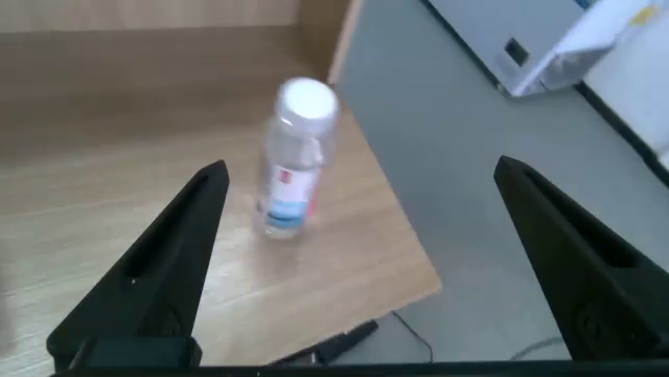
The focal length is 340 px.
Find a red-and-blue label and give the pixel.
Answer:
[291,192]

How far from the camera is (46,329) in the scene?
295 millimetres

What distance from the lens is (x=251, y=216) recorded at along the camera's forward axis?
0.407 metres
